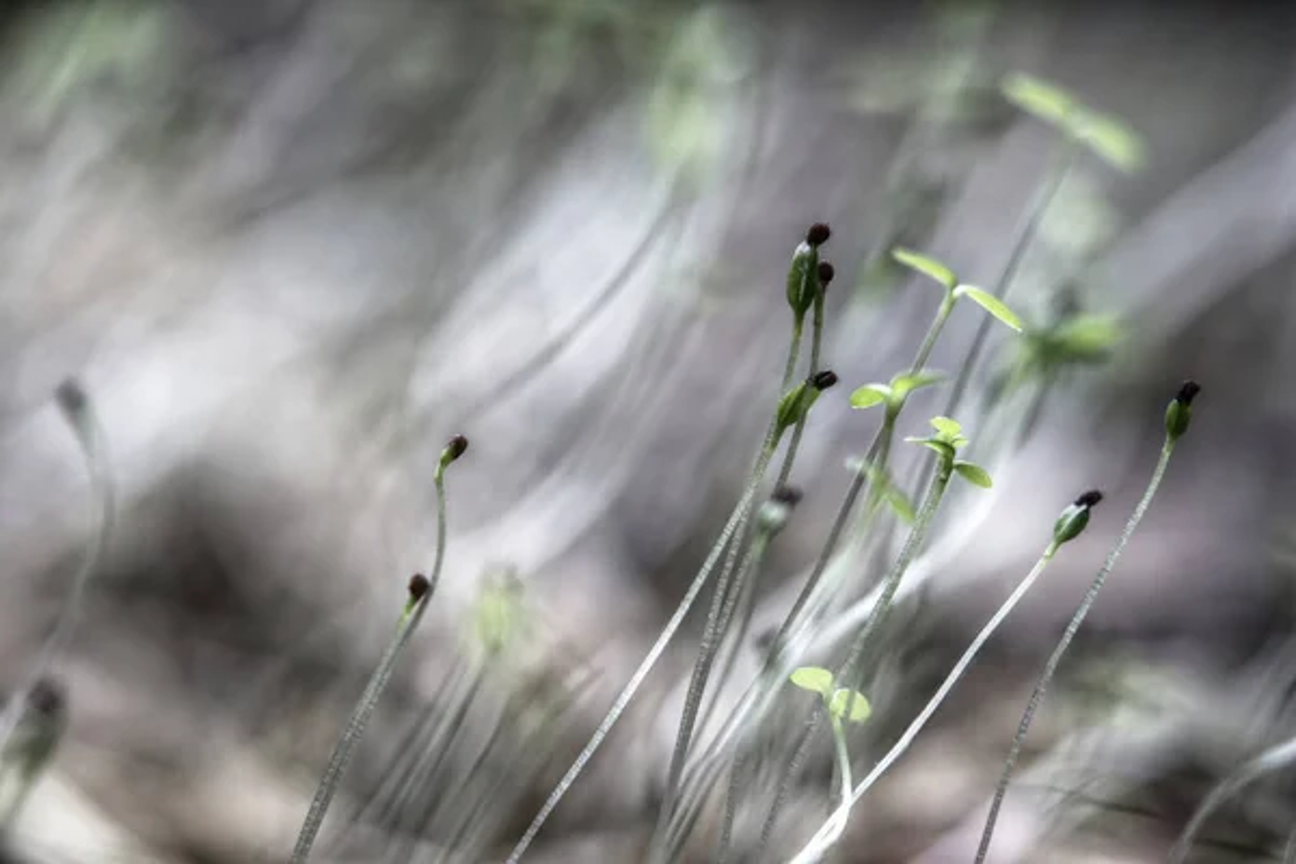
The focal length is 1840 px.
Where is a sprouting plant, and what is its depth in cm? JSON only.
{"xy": [849, 502], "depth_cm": 12.4}
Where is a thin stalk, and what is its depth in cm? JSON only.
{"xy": [830, 547], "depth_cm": 12.2}
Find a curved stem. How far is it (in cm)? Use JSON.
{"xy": [737, 584], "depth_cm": 11.9}
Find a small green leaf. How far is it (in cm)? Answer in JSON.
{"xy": [1040, 98], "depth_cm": 14.5}
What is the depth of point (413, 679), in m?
0.184
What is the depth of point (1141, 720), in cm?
15.9
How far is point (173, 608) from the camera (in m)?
0.194
